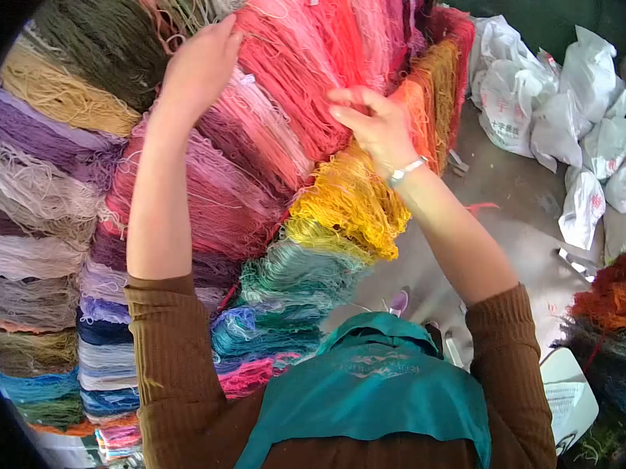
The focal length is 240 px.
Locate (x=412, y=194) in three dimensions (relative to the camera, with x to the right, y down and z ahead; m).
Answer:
(0.112, -0.045, 0.254)

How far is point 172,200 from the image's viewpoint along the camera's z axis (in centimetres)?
21.2

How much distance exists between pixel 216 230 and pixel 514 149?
5.111ft

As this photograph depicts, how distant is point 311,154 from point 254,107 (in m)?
0.154

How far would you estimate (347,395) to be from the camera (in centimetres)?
19.6

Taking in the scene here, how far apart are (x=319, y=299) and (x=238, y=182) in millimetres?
374

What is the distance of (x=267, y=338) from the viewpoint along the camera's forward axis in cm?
55.2

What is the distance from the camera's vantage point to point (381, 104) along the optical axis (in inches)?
9.70

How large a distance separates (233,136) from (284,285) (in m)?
0.291

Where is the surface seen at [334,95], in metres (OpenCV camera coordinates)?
(0.024, -0.173, 0.264)

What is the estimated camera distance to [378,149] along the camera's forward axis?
250 mm

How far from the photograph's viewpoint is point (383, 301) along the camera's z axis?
1.290 metres

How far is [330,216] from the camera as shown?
431 millimetres

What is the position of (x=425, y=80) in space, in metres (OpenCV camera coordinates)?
(0.233, -0.330, 0.393)

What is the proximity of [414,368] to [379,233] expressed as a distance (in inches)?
14.79

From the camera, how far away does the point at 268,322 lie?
51.2 centimetres

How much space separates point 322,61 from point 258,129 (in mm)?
142

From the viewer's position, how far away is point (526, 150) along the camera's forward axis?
3.022ft

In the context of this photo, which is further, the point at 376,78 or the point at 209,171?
the point at 376,78
